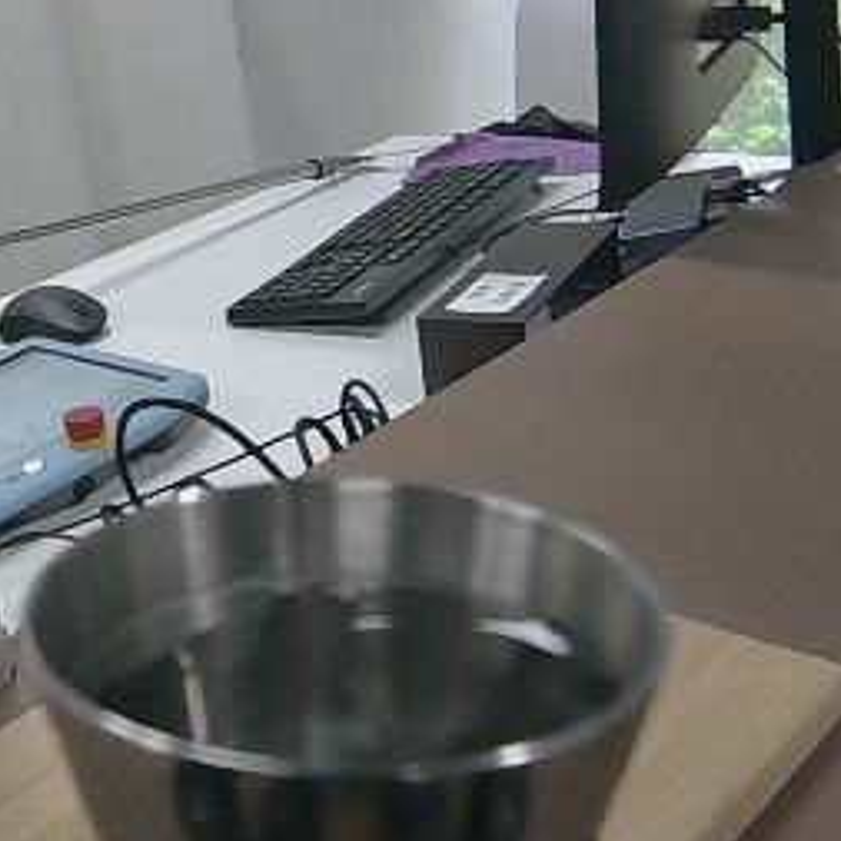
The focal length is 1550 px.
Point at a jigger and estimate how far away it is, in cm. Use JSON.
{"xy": [350, 703], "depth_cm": 12.4}
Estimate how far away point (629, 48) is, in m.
1.02
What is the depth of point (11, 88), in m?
2.79
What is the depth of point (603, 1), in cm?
100.1
